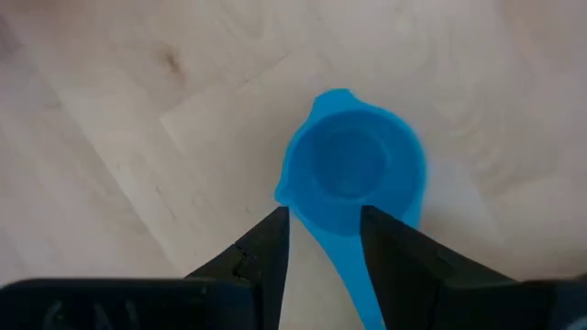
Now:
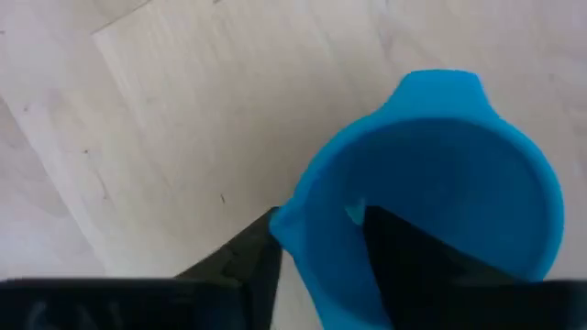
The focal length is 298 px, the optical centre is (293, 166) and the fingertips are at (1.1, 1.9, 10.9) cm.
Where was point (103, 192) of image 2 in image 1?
[170, 213]
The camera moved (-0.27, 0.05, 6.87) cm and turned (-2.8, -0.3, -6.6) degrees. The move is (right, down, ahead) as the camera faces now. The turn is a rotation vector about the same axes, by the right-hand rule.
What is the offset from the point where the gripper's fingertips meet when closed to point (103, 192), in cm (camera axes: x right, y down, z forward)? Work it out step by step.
Same point in image 1: (170, 213)
Lens distortion: small
With the camera's turn undone = (170, 213) rotated by (2.8, 0.3, 6.6) degrees = (169, 184)
Shift in x = 169 - 103 = 66 px
Pixels from centre = 169 - 293 = -124 px
Depth = (focal length * move right - pixels from centre * move ahead) / shift = (298 * (-0.27) - (-124) * 6.87) / 66 = (-80.46 - (-851.88)) / 66 = 771.42 / 66 = 11.7 cm
Right of the camera = (x - centre x) * depth / focal length = (103 - 293) * 11.7 / 298 = -7.5 cm
Down from the camera = (y - centre y) * depth / focal length = (192 - 166) * 11.7 / 298 = 1.0 cm
From the fingertips = (right, down, depth) - fingertips = (-7.5, 1.0, 11.7) - (1.1, 1.9, 10.9) = (-8.6, -0.9, 0.8) cm
Would closing now pinch that exact spot? no
